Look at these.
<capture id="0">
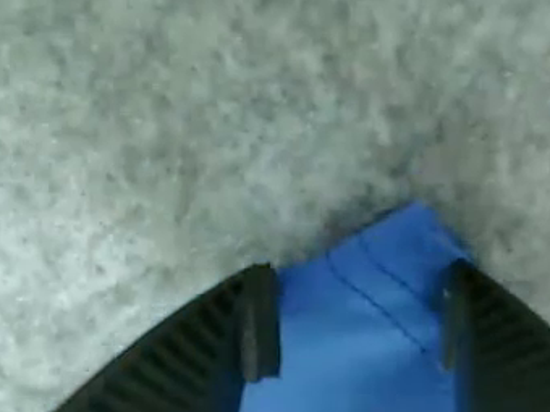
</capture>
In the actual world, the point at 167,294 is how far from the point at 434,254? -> 4.5 centimetres
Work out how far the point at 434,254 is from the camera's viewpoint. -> 11.3 centimetres
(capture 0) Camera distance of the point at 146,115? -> 11.0 centimetres
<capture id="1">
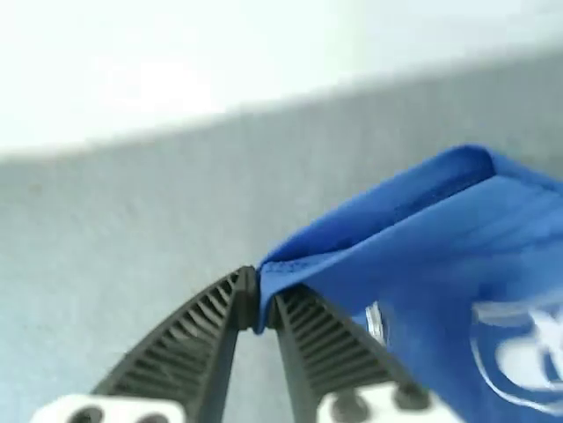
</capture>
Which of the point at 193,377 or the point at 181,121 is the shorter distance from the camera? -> The point at 193,377
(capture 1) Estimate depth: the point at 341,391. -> 8.0 centimetres
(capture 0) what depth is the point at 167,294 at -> 12.4 centimetres
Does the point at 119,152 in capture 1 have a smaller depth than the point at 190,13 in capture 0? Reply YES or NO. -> NO
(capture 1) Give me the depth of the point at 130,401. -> 7.5 centimetres
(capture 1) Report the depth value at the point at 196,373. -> 8.5 centimetres
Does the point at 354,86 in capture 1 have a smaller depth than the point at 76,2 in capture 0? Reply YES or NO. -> NO
